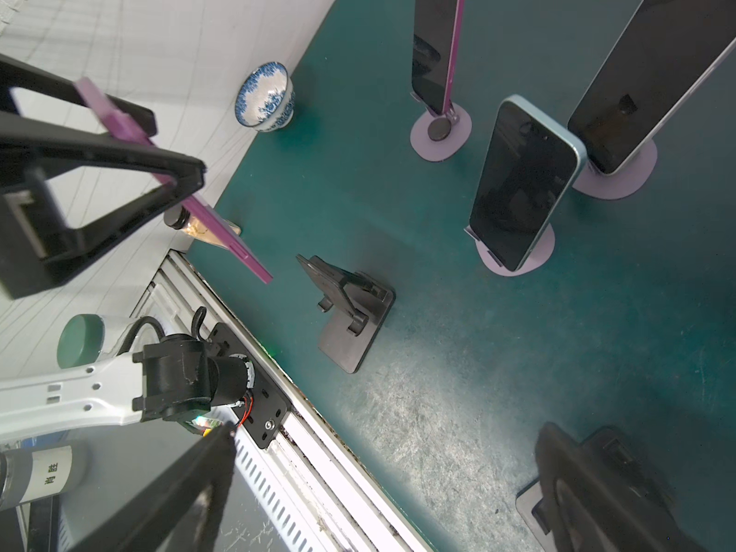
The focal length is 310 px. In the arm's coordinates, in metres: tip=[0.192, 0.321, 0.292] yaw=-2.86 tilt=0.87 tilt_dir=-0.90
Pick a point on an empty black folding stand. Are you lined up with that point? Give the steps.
Empty black folding stand: at (348, 309)
Spot straight below the gripper: (489, 398)
Offset right in the picture ≈ -0.136 m
Offset up in the picture ≈ 0.087 m
Picture right, in the arm's axes = (cos(yaw), sin(yaw)) = (cos(-2.86), sin(-2.86)) = (-0.961, -0.278)
Picture up, in the arm's axes = (-sin(yaw), cos(yaw)) = (0.278, -0.961)
Move = offset right * picture right + offset up * picture up = -0.136 * (-0.961, -0.278) + 0.087 * (0.278, -0.961) = (0.155, -0.046) m
New position = tip + move = (0.192, 0.321) + (0.155, -0.046) = (0.347, 0.275) m
Distance to move = sqrt(0.155^2 + (-0.046)^2) = 0.162 m
Lined up (within 0.02 m)? 0.162 >= 0.02, so no
